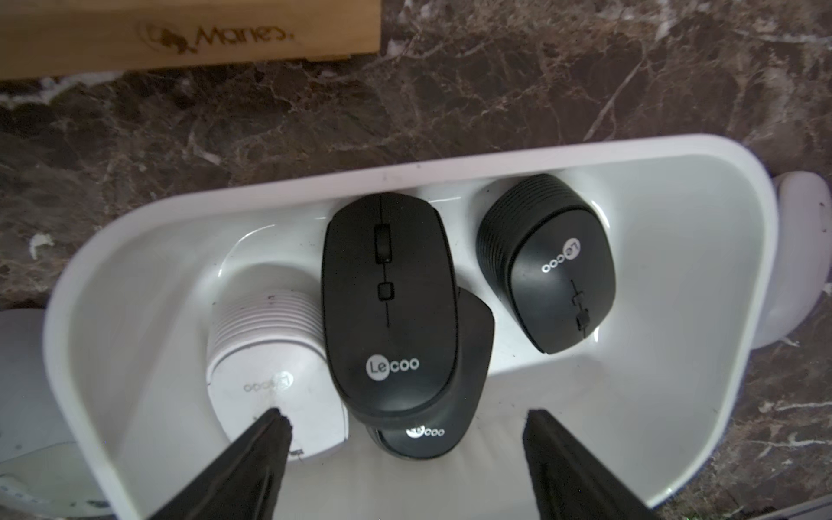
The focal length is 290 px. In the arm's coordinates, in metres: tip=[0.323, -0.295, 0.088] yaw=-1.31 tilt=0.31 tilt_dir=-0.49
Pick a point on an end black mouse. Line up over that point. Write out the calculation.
End black mouse: pixel (426, 441)
Spot straight below the gripper: (397, 388)
Error right in the image ≈ 0.018 m
Error up in the image ≈ -0.047 m
Image right, in the arm's axes = (cos(yaw), sin(yaw)) = (cos(-1.31), sin(-1.31)) = (0.258, -0.966)
Image up, in the arm's axes = (-sin(yaw), cos(yaw)) = (0.966, 0.258)
Move = error right × image right + error up × image up = 0.018 × (0.258, -0.966) + (-0.047) × (0.966, 0.258) = (-0.041, -0.030) m
Target = tip + move = (0.323, -0.295) + (-0.041, -0.030) = (0.282, -0.325) m
Length of the move = √((-0.041)² + (-0.030)²) = 0.051 m
Lined up already (within 0.02 m)? 0.051 ≥ 0.02, so no
